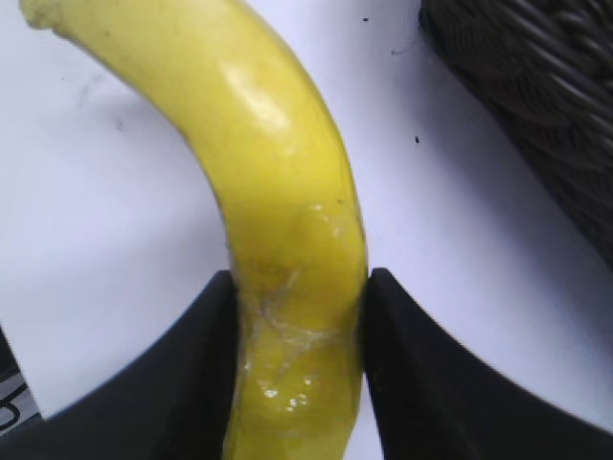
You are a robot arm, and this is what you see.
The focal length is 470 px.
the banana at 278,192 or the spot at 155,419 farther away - the banana at 278,192
